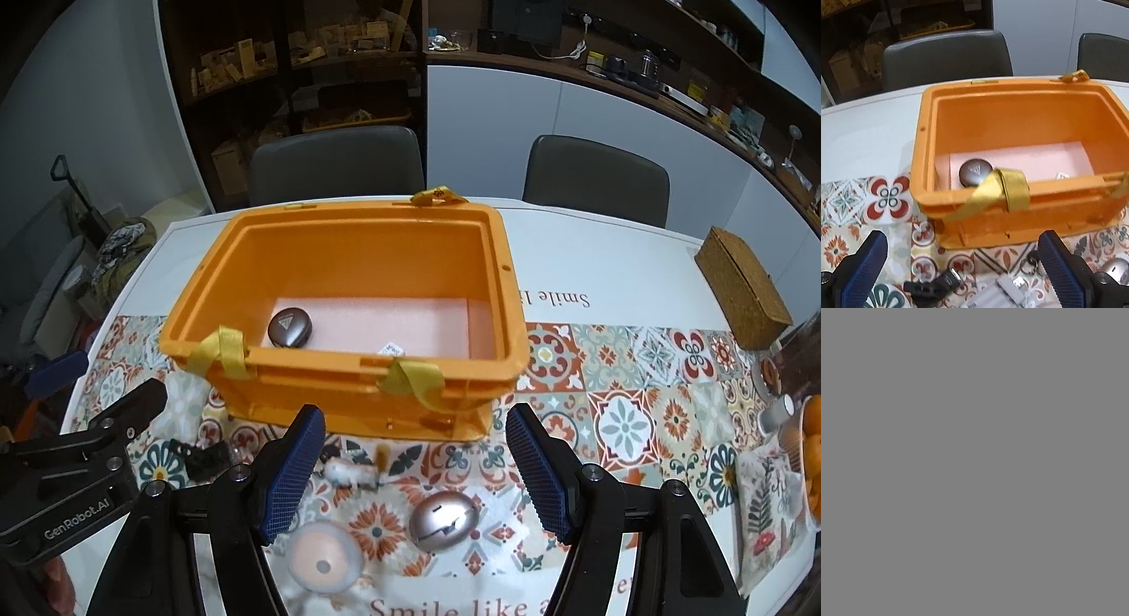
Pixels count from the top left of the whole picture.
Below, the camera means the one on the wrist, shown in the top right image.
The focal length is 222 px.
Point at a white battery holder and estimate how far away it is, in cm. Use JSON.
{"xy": [996, 304], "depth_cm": 24.9}
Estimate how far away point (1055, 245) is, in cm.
9.6
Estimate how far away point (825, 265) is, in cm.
29.8
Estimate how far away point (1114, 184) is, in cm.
18.1
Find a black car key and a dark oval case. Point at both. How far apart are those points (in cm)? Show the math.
Black car key: pixel (935, 288), depth ≈ 23.9 cm
Dark oval case: pixel (975, 171), depth ≈ 33.7 cm
Offset in the image plane ≈ 14.9 cm
Depth offset = 33.7 − 23.9 = 9.8 cm
Distance = √(offset in the image plane² + depth offset²) = √(14.9² + 9.8²) = 17.8 cm
